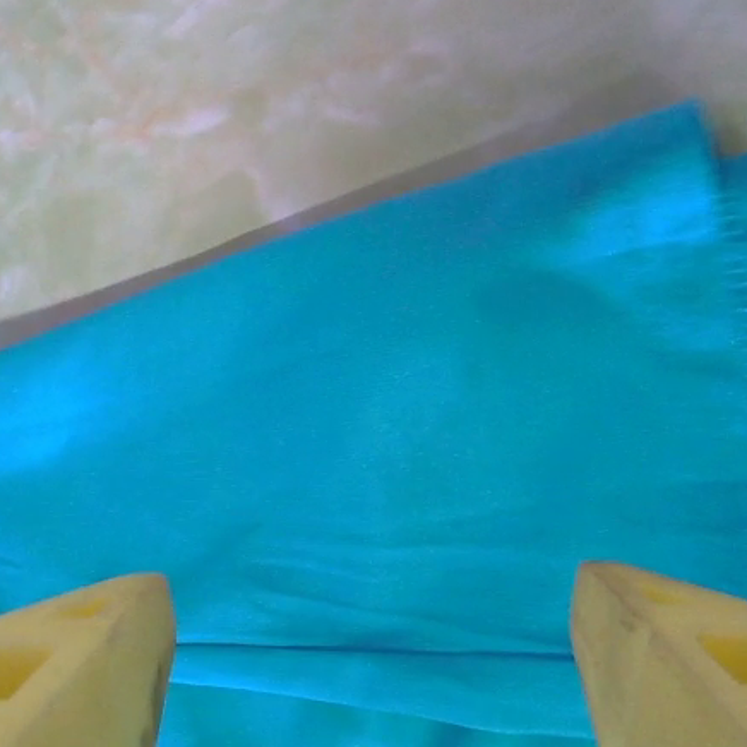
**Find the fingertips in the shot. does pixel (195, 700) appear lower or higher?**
Pixel (195, 700) is lower in the shot.

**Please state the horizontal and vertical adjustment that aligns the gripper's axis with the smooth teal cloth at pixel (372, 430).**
Shift 0.2cm right and 2.7cm down.

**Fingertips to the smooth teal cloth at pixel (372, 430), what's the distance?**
About 9.1cm straight-line.

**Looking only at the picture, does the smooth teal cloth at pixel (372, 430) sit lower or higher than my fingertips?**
The smooth teal cloth at pixel (372, 430) is higher in the picture.

